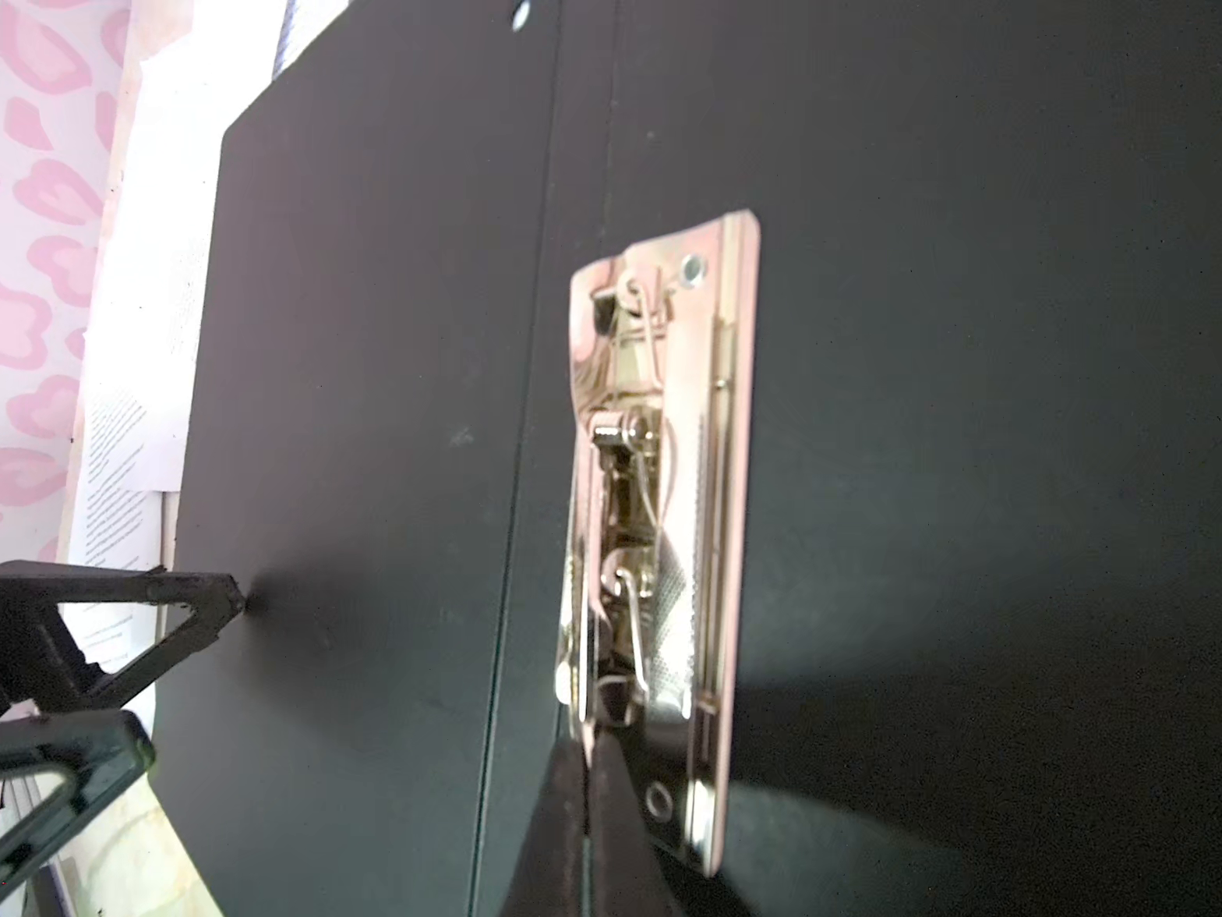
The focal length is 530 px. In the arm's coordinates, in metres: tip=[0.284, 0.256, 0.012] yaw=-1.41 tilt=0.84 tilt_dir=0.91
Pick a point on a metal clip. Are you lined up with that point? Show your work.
Metal clip: pixel (662, 303)
Spot straight below the gripper: (596, 758)
Error right in the picture ≈ 0.017 m
Error up in the picture ≈ 0.079 m
Picture right, in the arm's axes = (cos(yaw), sin(yaw)) = (cos(-1.41), sin(-1.41)) = (0.160, -0.987)
Picture up, in the arm's axes = (-sin(yaw), cos(yaw)) = (0.987, 0.160)
Move = error right × picture right + error up × picture up = 0.017 × (0.160, -0.987) + 0.079 × (0.987, 0.160) = (0.081, -0.004) m
Target = tip + move = (0.284, 0.256) + (0.081, -0.004) = (0.365, 0.252) m
Distance to move = √(0.081² + (-0.004)²) = 0.081 m
Lined up (within 0.02 m)? 0.081 ≥ 0.02, so no
